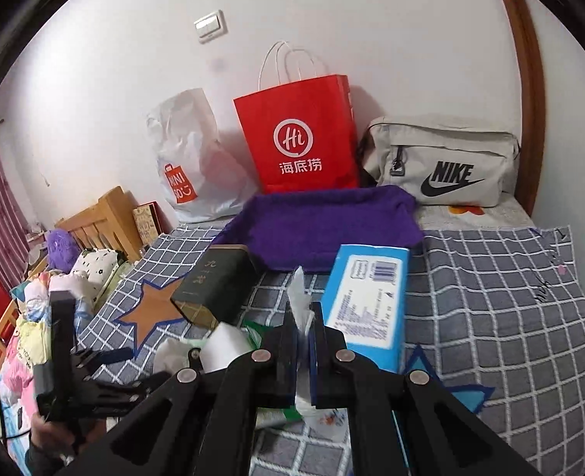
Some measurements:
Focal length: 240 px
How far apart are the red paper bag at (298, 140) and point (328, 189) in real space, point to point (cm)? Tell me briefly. Approximately 12.5 centimetres.
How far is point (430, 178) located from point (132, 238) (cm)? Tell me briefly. 111.1 centimetres
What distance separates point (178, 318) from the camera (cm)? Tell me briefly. About 33.7 centimetres.
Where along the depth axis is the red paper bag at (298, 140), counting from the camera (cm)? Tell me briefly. Somewhere near 46.4 centimetres.
